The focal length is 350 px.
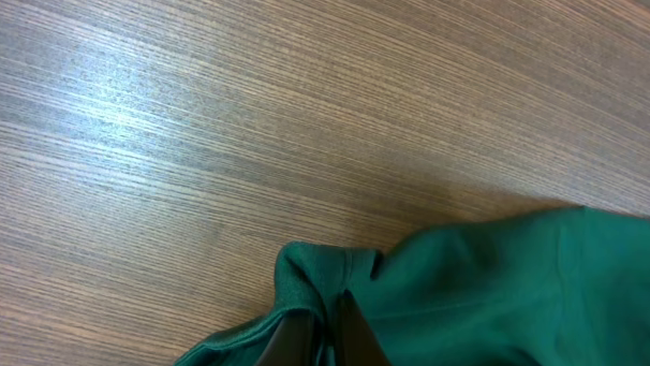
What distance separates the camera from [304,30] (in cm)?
23.7

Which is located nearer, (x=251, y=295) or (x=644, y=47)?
(x=251, y=295)

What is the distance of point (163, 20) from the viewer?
22.2 centimetres

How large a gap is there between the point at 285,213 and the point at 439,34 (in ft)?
0.56

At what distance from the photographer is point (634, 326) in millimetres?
290

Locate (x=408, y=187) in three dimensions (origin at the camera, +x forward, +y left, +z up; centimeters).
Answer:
(25.6, -6.1, -0.3)

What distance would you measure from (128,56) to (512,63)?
0.898 ft

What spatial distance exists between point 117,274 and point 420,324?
8.14 inches

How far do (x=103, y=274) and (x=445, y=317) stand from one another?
0.23 m

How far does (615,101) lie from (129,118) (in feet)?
1.22

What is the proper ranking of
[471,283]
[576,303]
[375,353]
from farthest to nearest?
[576,303] → [471,283] → [375,353]

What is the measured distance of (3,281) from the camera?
21.1 centimetres

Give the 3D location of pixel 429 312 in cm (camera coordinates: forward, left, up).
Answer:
(24.6, -7.5, -9.2)

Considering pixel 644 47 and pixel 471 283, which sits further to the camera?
pixel 644 47

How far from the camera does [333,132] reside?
9.61 inches

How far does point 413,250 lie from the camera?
24.8 cm

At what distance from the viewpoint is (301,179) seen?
242mm

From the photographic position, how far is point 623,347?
0.944 ft

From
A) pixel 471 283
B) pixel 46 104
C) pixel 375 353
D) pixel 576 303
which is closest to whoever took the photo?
pixel 375 353

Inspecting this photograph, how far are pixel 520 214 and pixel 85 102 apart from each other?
1.047 feet

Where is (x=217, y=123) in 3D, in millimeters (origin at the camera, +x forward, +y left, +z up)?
(230, 71, 39)

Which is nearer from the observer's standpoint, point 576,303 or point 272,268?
point 272,268

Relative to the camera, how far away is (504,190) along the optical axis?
0.27 m
